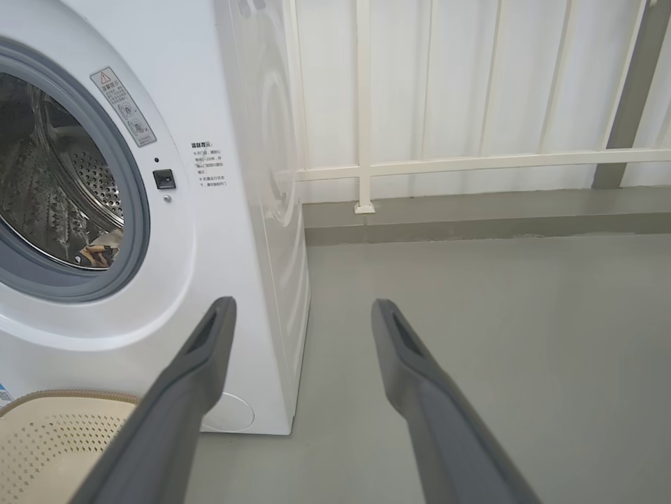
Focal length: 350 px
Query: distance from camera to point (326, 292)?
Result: 930 mm
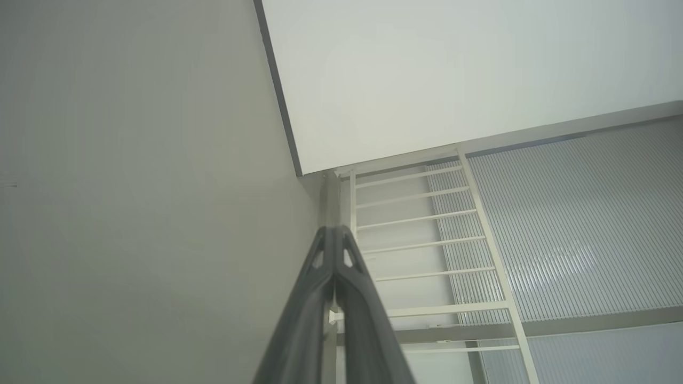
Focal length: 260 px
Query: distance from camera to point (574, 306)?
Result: 1109 mm
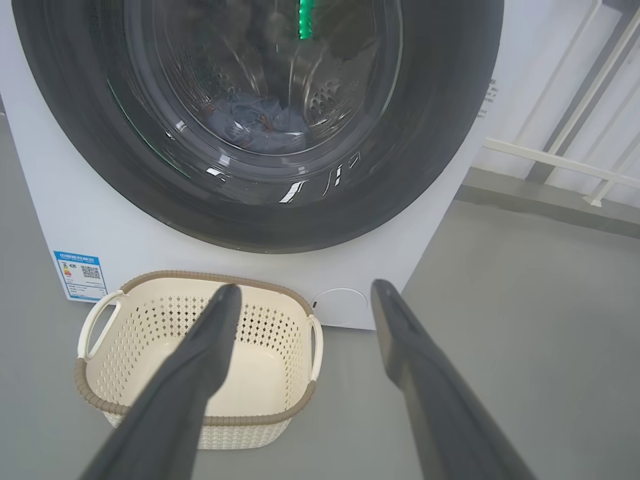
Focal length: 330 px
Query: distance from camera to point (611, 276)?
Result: 1093 mm
